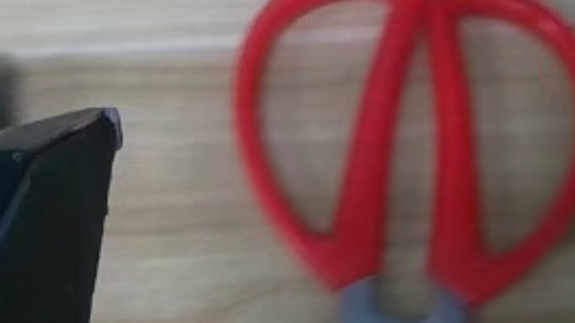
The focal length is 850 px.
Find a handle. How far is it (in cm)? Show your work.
Location: (343, 255)
Edges: (233, 108), (392, 135)
Apparent size = √((392 − 233)² + (135 − 108)²) = 161 px
Physical size ≈ 3.9 cm
Distance from the camera = focal length × physical size / apparent size = 850 × 3.9 / 161 = 20.6 cm
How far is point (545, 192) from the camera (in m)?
0.201
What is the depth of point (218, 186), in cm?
20.4
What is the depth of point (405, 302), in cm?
18.8
